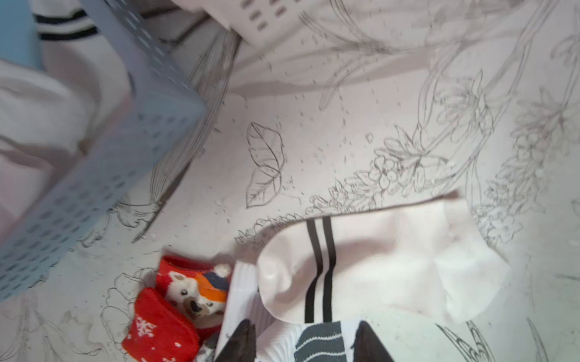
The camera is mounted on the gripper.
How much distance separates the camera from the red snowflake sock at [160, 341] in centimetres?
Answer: Close to 22.1 centimeters.
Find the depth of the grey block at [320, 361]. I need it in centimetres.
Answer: Looks like 19.4 centimeters.
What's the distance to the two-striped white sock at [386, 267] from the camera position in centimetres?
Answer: Approximately 20.0 centimeters.
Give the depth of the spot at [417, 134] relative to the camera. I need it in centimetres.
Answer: I'd say 18.5 centimeters.
